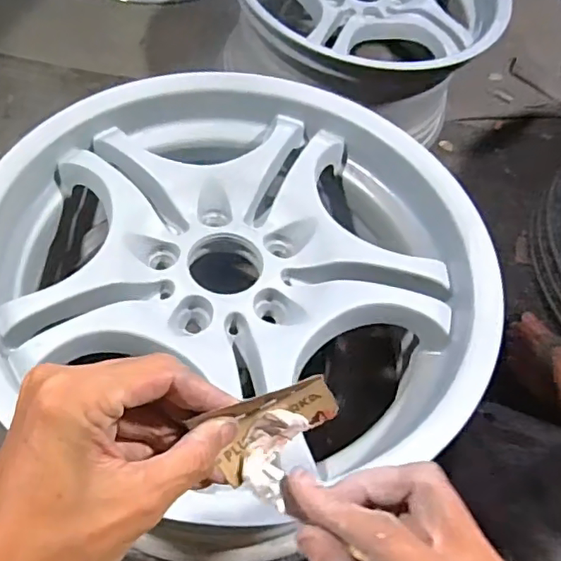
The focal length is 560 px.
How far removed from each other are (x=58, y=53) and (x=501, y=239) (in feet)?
2.880

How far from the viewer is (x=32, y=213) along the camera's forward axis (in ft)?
1.738

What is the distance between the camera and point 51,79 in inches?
40.69

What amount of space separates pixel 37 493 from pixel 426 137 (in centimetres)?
105.3

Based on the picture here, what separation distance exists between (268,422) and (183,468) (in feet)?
0.188

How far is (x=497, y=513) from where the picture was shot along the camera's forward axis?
801 mm

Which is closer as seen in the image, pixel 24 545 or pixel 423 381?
pixel 24 545

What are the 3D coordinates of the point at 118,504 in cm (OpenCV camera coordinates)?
(-6.6, 9.0, 21.4)

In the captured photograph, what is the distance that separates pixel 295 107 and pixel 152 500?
19.86 inches

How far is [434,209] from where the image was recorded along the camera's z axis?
56.5 centimetres

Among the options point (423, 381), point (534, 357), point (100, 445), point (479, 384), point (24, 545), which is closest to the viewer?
point (24, 545)

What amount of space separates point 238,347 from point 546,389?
604 mm

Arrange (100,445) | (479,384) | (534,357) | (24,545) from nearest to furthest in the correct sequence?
1. (24,545)
2. (100,445)
3. (479,384)
4. (534,357)

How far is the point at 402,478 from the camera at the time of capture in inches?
10.83

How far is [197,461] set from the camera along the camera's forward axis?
24.2 centimetres

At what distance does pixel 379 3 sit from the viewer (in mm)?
983

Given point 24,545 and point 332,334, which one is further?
point 332,334

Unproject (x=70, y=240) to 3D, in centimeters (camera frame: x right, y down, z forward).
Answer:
(-24.4, -4.4, 61.9)

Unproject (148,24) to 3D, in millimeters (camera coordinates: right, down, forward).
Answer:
(-283, -528, 1165)

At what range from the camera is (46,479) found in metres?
0.199

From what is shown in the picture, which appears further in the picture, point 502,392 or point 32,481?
point 502,392

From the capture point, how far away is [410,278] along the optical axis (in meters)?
0.538

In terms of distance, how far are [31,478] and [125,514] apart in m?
0.040
